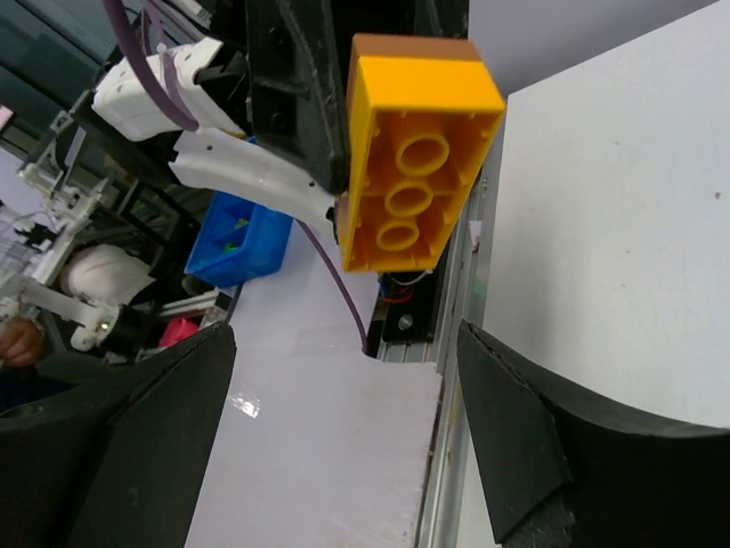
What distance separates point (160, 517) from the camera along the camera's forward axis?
95 millimetres

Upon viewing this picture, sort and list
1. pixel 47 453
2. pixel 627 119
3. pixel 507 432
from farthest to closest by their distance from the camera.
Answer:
1. pixel 627 119
2. pixel 507 432
3. pixel 47 453

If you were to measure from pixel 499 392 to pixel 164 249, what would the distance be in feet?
6.11

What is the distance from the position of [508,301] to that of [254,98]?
35.7cm

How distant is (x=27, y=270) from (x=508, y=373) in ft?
11.34

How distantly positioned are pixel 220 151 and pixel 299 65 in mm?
351

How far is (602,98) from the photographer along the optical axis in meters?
0.51

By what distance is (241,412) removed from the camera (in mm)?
677

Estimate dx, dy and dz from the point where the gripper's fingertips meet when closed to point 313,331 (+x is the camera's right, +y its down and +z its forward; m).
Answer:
(-0.070, 0.058, 0.505)

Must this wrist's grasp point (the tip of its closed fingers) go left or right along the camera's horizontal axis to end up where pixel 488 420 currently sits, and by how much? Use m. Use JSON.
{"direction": "right", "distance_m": 0.037}

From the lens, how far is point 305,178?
470 mm

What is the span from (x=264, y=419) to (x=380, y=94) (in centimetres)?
60.3

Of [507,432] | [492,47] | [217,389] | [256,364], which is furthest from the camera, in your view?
[256,364]

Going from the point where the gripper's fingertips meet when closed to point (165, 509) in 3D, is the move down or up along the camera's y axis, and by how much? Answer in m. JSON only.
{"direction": "down", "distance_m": 0.034}

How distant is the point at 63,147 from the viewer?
0.60 metres

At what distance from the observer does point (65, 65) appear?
3761mm

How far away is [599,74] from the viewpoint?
528 mm

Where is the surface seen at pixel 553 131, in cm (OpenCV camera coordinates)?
(22.7, -17.9, 53.4)

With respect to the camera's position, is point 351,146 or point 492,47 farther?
point 492,47

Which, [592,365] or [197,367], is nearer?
[197,367]

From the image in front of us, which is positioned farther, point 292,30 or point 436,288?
point 436,288

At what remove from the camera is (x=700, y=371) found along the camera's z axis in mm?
321

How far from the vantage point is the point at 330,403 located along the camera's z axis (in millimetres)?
557

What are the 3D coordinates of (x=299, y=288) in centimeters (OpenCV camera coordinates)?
(-10.9, 1.2, 73.8)

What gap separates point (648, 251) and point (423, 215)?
34.1 cm

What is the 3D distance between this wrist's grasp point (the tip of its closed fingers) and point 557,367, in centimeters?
30.6

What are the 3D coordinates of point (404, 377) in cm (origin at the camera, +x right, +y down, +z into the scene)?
(4.3, 10.8, 50.0)
